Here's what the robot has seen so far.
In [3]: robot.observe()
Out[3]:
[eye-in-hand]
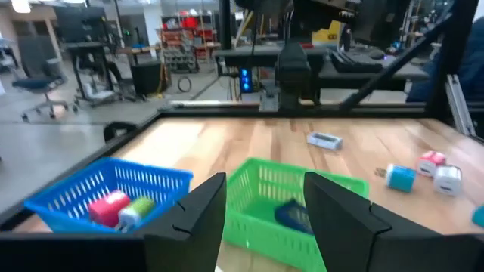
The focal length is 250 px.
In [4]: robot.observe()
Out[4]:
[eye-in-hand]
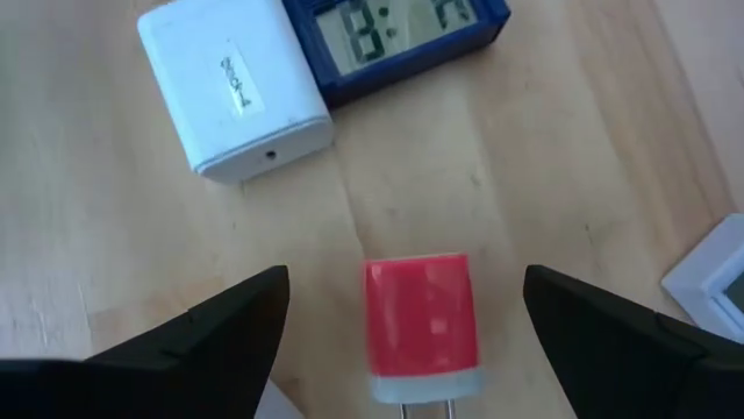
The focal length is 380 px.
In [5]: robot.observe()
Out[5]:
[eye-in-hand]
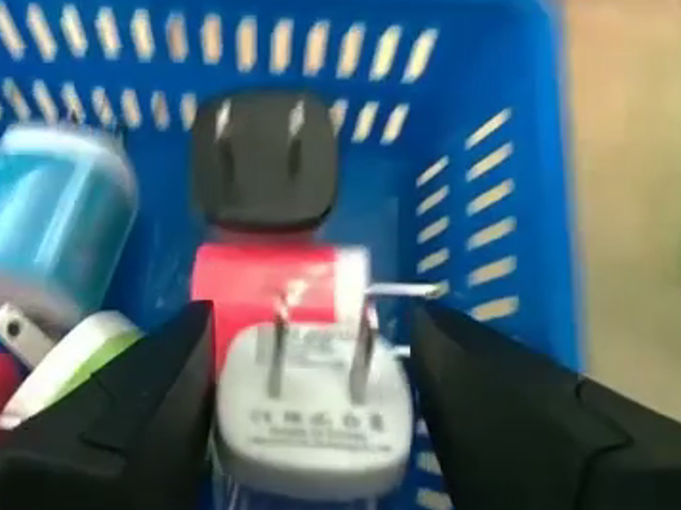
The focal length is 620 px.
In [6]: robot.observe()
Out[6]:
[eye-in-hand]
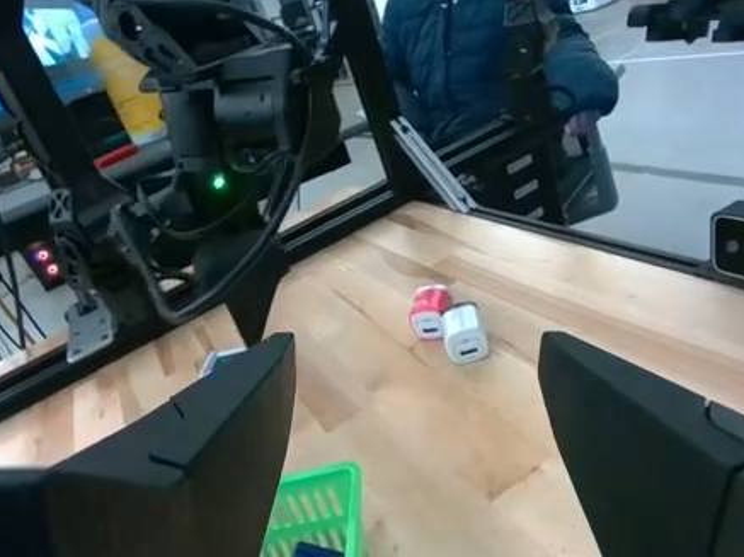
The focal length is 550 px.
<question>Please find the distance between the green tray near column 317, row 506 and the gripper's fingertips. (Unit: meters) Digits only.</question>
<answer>0.192</answer>
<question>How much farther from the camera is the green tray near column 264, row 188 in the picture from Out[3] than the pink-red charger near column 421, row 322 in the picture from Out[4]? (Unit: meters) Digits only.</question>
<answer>0.252</answer>
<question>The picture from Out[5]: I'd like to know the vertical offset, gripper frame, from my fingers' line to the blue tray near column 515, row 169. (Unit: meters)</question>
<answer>up by 0.025</answer>
